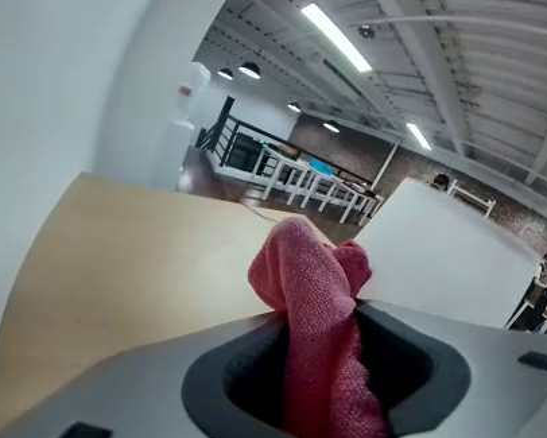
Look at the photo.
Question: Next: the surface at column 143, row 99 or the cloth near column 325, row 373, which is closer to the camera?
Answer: the cloth near column 325, row 373

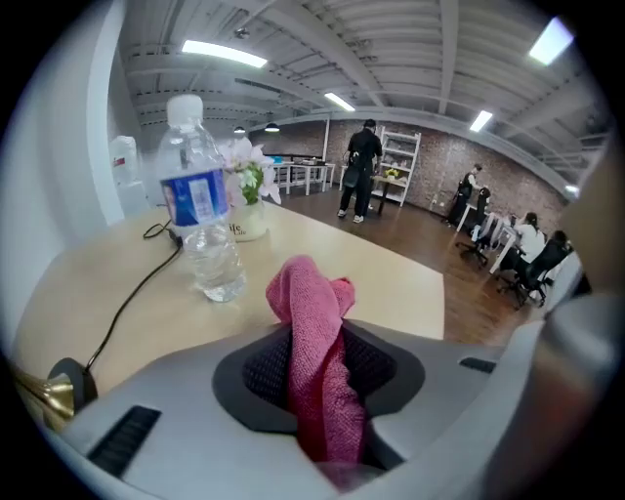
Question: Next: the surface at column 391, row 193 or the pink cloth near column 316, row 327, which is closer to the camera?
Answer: the pink cloth near column 316, row 327

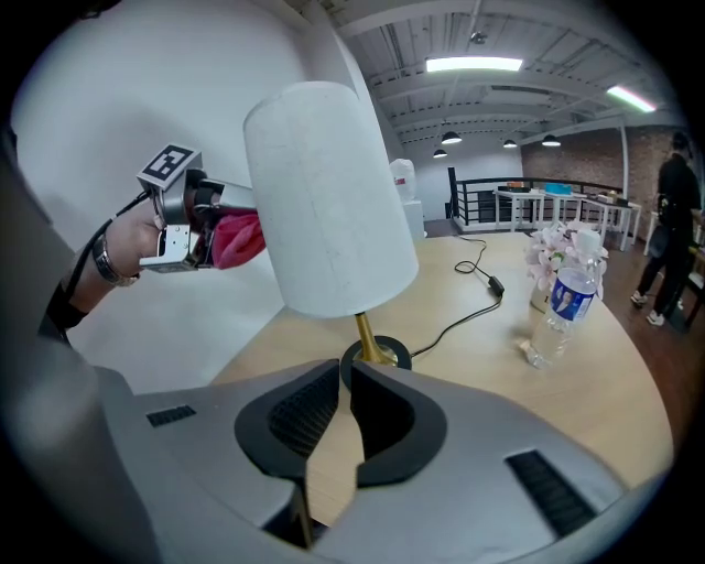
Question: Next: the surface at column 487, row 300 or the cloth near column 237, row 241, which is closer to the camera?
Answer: the cloth near column 237, row 241

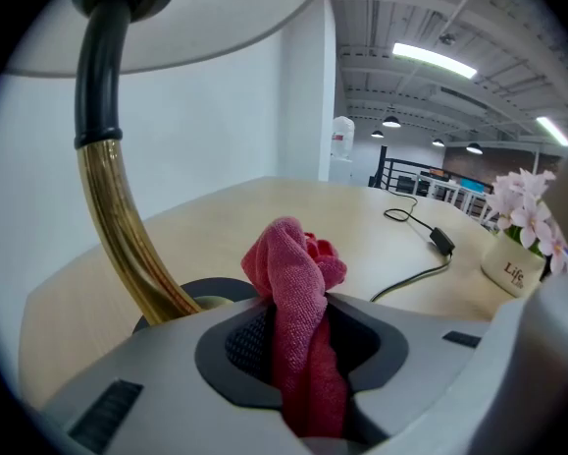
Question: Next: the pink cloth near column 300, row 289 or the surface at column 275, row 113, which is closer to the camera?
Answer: the pink cloth near column 300, row 289

